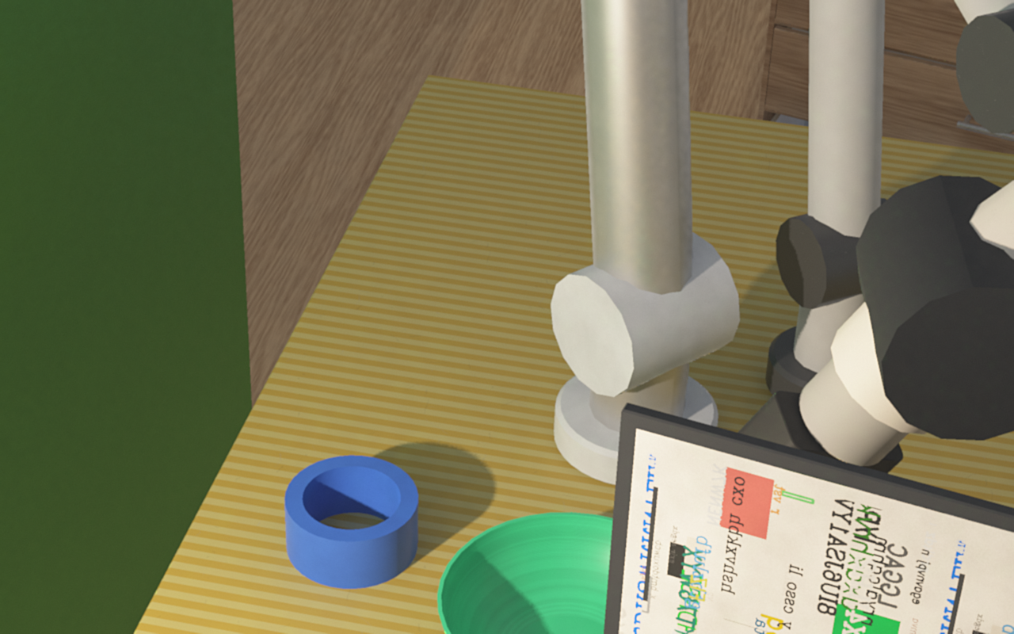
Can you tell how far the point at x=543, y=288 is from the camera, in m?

1.96 metres.

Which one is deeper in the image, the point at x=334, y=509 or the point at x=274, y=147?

The point at x=274, y=147.

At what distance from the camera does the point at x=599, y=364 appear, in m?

1.68 metres.

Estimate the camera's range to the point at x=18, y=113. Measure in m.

1.77 metres.

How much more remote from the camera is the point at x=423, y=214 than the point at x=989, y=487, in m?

0.31 metres.

